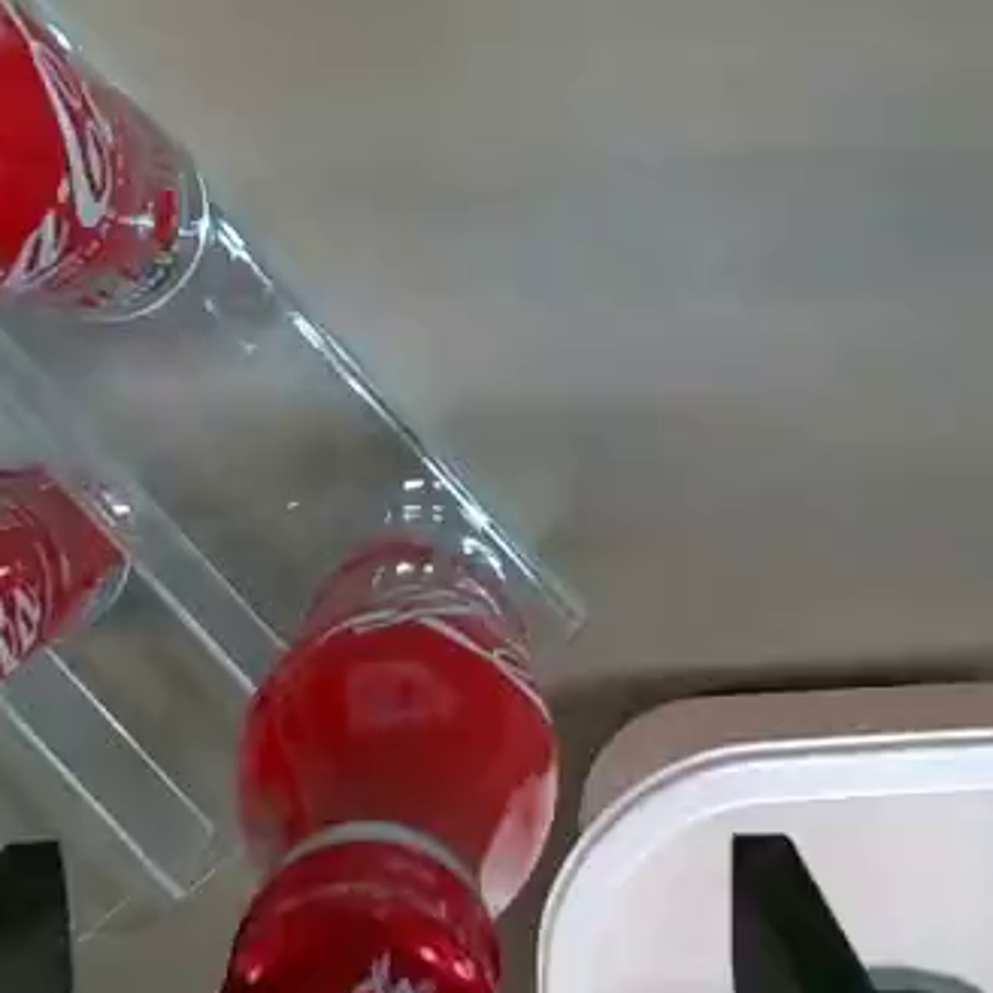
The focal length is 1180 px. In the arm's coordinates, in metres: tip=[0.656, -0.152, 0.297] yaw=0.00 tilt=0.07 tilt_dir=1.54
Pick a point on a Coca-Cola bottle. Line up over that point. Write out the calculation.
Coca-Cola bottle: at (379, 855)
Going straight down, the gripper lands at: (409, 848)
Gap right in the picture: about -0.001 m
Gap up in the picture: about 0.012 m
Picture right, in the arm's axes = (cos(yaw), sin(yaw)) = (cos(0.00), sin(0.00)) = (1.000, 0.000)
Picture up, in the arm's axes = (-sin(yaw), cos(yaw)) = (0.000, 1.000)
Move = gap right * picture right + gap up * picture up = -0.001 * (1.000, 0.000) + 0.012 * (0.000, 1.000) = (-0.001, 0.012) m
Target = tip + move = (0.656, -0.152) + (-0.001, 0.012) = (0.655, -0.140) m
Distance to move = sqrt((-0.001)^2 + 0.012^2) = 0.012 m
Lined up before moving (within 0.02 m)? 0.012 < 0.02, so yes
